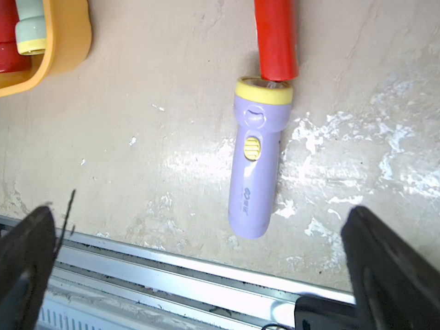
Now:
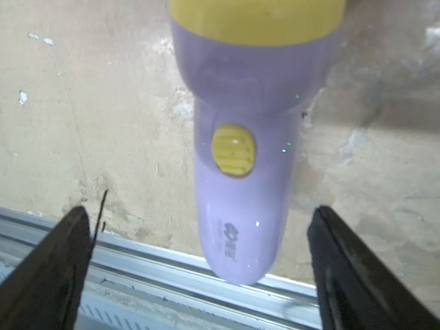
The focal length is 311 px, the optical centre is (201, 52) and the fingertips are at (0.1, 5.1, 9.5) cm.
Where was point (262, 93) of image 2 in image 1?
[265, 122]
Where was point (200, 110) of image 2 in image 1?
[241, 129]
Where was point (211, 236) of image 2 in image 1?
[237, 201]
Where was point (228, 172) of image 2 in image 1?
[249, 158]
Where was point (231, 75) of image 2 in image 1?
[254, 114]
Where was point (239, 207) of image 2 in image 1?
[252, 178]
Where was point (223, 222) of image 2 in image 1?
[244, 187]
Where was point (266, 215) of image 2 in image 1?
[263, 186]
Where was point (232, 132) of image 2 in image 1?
[252, 138]
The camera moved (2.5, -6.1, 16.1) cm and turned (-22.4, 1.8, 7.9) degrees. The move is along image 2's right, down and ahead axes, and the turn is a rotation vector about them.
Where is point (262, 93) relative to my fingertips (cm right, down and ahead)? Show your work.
Match in image 1: (265, 122)
Lens distortion: small, but non-square pixels can throw off triangulation
Depth by eye: about 7.8 cm
Right of the camera = (x - centre x) * depth / focal length = (262 - 201) * 7.8 / 311 = 1.5 cm
Down from the camera = (y - centre y) * depth / focal length = (93 - 52) * 7.8 / 311 = 1.0 cm
From the fingertips = (right, down, depth) - fingertips = (1.5, 1.0, 7.8) - (0.1, 5.1, 9.5) = (1.4, -4.1, -1.7) cm
Would the fingertips close on that exact spot? no
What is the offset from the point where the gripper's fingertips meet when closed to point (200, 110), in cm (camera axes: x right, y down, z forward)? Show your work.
Match in image 1: (241, 129)
Lens distortion: small, but non-square pixels can throw off triangulation
Depth by eye: about 9.4 cm
Right of the camera: about 0.0 cm
Down from the camera: about 1.6 cm
From the fingertips = (right, down, depth) - fingertips = (0.0, 1.6, 9.4) - (0.1, 5.1, 9.5) = (-0.1, -3.5, -0.1) cm
Would the fingertips close on that exact spot? no
